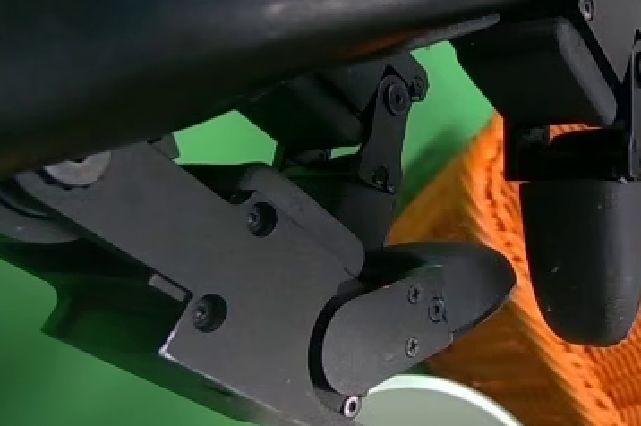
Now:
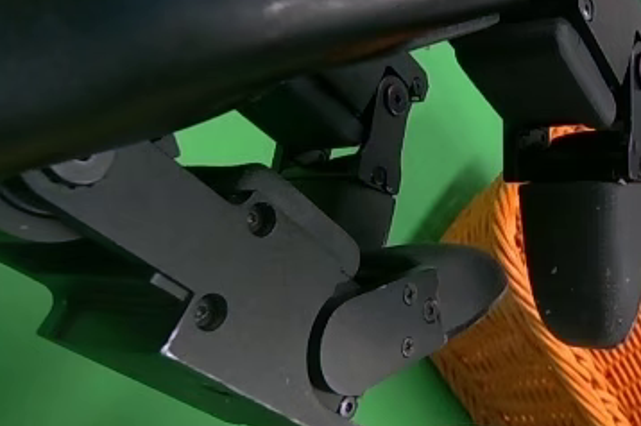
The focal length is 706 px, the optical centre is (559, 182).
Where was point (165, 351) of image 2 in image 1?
on the gripper
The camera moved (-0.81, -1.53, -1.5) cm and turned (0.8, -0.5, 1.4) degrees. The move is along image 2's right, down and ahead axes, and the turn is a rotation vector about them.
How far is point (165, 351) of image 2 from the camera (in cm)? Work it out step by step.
Match in image 1: it moves with the camera, so can't triangulate
Depth by eye ≈ 7.5 cm
